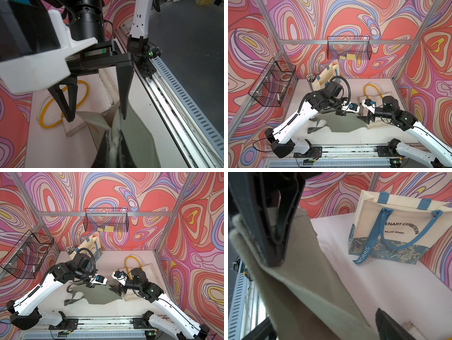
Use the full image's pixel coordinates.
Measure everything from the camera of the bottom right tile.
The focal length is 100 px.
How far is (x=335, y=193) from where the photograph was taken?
70.2 centimetres

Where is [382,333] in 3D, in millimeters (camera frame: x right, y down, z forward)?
(37, 63, 92)

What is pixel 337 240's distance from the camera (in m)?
0.59

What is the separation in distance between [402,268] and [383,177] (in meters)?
0.56

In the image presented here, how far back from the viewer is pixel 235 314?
298 mm

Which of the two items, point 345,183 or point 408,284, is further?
point 345,183

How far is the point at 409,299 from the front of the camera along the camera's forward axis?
443 millimetres

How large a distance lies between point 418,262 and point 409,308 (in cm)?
26.9

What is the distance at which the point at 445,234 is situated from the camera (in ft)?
1.69

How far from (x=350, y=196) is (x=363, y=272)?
1.793 ft

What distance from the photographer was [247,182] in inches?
1.95

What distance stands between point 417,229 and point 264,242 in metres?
0.55

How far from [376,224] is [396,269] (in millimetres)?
242

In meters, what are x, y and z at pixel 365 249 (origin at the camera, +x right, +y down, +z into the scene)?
(0.119, -0.029, 0.505)

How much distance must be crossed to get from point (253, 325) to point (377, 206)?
0.55 m

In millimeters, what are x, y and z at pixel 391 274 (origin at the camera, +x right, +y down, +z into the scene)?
(237, 82, 506)

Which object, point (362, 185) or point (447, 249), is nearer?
point (447, 249)

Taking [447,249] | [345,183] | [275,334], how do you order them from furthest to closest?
[345,183], [447,249], [275,334]

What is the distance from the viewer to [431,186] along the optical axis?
1.719 ft

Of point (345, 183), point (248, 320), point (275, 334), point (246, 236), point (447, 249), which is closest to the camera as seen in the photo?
point (246, 236)

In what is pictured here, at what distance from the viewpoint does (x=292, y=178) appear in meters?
0.09

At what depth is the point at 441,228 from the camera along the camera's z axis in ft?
1.45

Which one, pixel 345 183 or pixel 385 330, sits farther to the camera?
pixel 345 183
